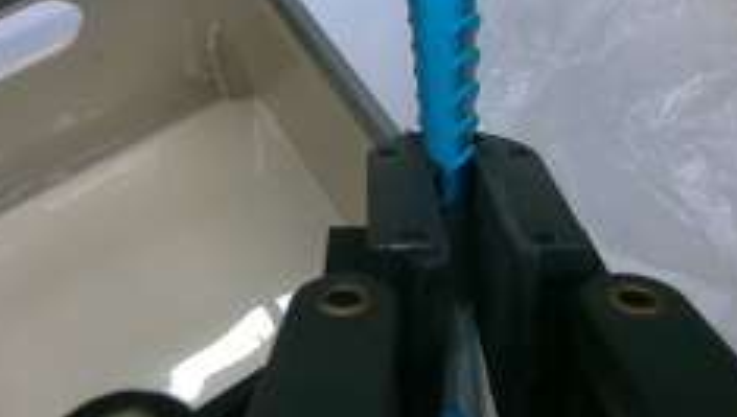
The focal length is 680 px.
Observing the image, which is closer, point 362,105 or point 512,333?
point 512,333

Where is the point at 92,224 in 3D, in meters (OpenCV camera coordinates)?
(-0.103, 0.005, 0.260)

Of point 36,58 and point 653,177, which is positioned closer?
point 36,58

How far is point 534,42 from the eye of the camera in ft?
0.95

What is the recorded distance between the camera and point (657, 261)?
25.1 centimetres

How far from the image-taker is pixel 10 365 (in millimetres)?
244

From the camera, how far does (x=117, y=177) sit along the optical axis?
26.6 centimetres

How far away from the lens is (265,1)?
20.6cm

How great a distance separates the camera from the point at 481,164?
0.10 meters

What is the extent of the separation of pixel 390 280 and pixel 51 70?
20.1 centimetres

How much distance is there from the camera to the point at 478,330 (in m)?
0.09

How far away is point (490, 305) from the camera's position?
0.288 ft

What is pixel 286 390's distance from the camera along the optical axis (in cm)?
6.0

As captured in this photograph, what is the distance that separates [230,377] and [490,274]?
0.562ft

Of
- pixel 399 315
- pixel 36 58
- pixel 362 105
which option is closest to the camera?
pixel 399 315

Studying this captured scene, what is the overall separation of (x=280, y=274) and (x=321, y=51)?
9.5cm

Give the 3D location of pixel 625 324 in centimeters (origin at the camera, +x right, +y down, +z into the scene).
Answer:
(2.5, 1.1, 6.6)

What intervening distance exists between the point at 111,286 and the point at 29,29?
0.442 ft

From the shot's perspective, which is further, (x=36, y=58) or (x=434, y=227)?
(x=36, y=58)

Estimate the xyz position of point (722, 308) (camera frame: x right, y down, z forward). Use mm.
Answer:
(128, 36, 246)

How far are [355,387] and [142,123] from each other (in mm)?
235

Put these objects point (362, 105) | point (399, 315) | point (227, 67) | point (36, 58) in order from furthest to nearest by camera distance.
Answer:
point (227, 67), point (36, 58), point (362, 105), point (399, 315)
